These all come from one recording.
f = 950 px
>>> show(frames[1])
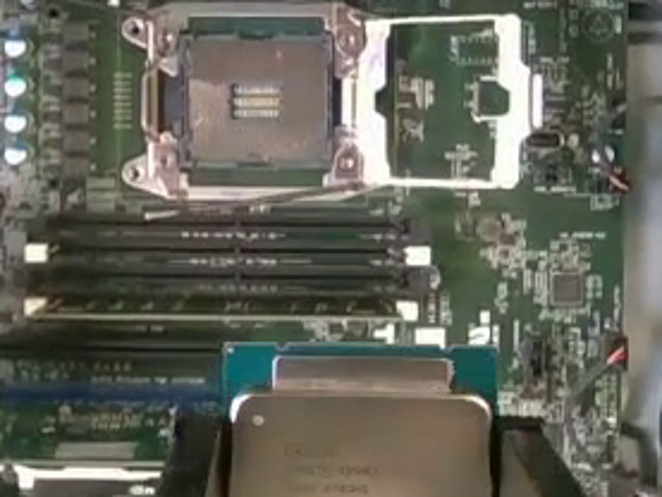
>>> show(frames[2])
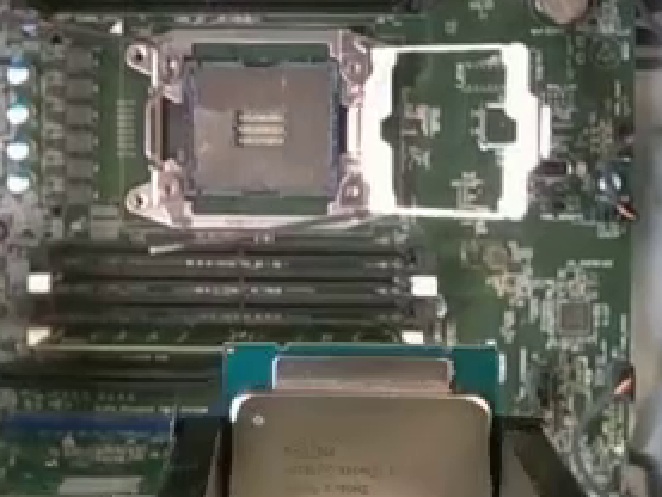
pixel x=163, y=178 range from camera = 14 inches
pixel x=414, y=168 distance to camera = 14 inches
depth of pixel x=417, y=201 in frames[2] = 14 inches
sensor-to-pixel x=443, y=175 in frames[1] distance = 14 inches
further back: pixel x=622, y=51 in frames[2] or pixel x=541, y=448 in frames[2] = pixel x=622, y=51 in frames[2]
